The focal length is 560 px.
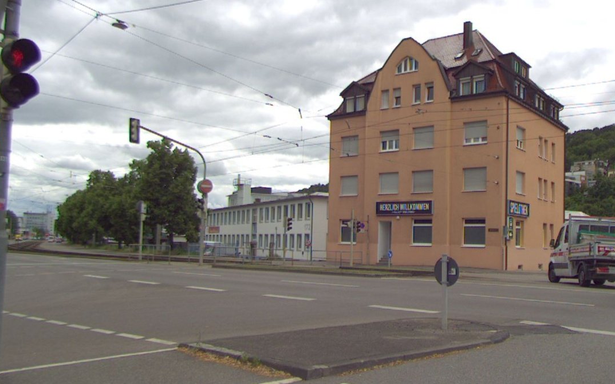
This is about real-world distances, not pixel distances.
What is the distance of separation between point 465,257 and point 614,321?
30.9m

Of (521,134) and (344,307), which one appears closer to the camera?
(344,307)

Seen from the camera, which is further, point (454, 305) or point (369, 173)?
point (369, 173)

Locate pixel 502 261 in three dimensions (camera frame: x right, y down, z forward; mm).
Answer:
(13376, 4549, 37277)

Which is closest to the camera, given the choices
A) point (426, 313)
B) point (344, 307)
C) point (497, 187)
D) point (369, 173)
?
point (426, 313)

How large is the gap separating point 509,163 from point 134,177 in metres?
46.7

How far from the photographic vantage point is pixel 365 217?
4406 cm

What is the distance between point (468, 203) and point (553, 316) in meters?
30.7

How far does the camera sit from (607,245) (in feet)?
52.0

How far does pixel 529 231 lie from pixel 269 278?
31.2 m

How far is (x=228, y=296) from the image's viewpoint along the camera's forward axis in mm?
11916

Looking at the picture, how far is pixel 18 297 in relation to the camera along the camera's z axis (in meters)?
12.2

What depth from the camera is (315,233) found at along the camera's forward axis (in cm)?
6087

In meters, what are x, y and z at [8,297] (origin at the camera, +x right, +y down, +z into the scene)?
(-6.07, 2.10, 12.17)

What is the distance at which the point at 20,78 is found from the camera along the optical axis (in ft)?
16.9

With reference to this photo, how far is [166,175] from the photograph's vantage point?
69360 millimetres

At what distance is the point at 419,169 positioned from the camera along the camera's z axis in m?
41.6

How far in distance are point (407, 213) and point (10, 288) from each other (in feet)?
103

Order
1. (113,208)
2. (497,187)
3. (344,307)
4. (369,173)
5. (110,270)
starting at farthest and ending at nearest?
1. (113,208)
2. (369,173)
3. (497,187)
4. (110,270)
5. (344,307)

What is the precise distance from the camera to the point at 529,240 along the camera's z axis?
136ft

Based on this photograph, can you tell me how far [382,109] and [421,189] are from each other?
715cm

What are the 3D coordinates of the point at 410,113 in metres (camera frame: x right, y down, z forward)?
(7.83, -5.70, 42.13)

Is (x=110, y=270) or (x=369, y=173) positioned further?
(x=369, y=173)
